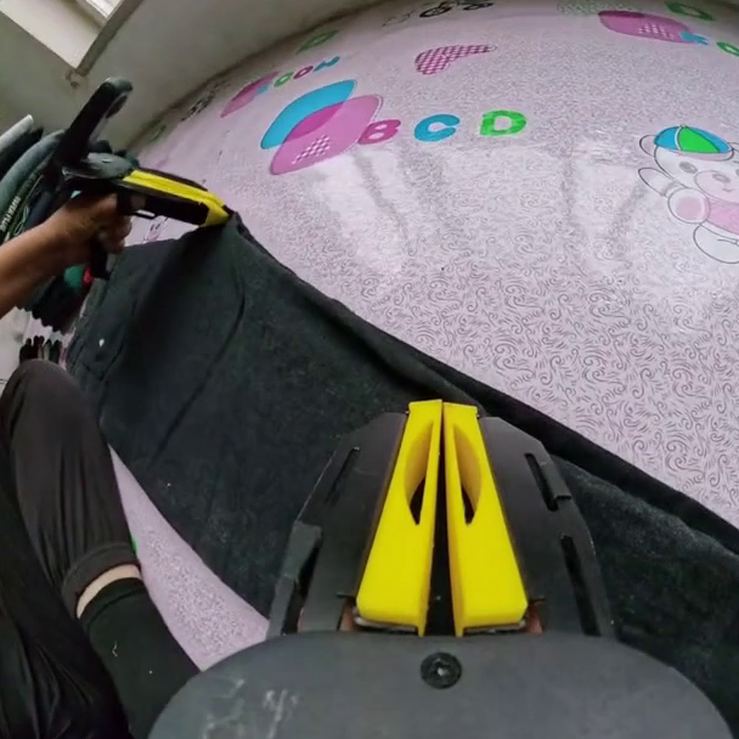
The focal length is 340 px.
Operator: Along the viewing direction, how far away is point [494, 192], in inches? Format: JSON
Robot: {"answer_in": 10.3}
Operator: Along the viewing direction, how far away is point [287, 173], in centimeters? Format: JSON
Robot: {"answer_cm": 41.3}
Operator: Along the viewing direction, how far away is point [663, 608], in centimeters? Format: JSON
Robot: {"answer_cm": 11.3}
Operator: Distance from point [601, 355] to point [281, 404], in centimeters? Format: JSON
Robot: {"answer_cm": 24.3}
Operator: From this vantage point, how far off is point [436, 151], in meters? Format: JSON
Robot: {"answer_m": 0.308}
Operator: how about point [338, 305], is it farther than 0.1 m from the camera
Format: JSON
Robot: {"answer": true}
